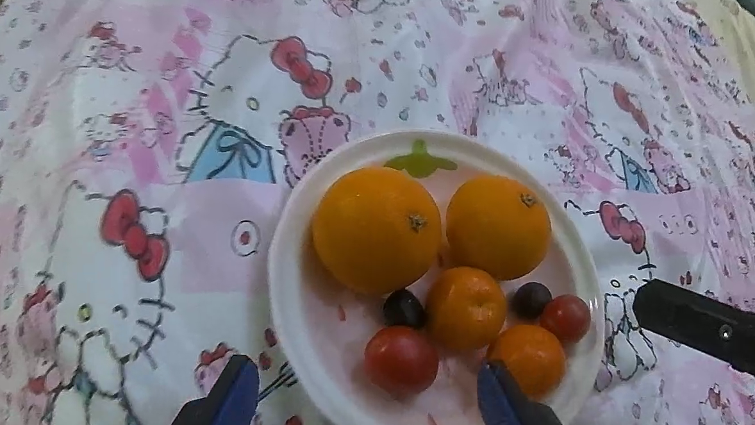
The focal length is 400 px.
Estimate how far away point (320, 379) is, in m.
0.168
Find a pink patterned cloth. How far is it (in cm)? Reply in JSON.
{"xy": [234, 15], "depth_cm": 25.7}
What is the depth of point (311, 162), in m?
0.226
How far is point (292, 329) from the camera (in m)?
0.173
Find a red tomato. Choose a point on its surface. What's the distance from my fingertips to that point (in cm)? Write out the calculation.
Where the fingertips would meet: at (365, 366), depth ≈ 13.1 cm
Red tomato: at (401, 359), depth ≈ 17.7 cm
Ahead = object depth - fingertip depth = 17.7 - 13.1 = 4.6 cm
Right of the fingertips ≈ 1.6 cm
Down from the fingertips ≈ 0.9 cm
Total distance = sqrt(ahead^2 + right^2 + down^2) = sqrt(4.6^2 + 1.6^2 + 0.9^2) = 5.0 cm
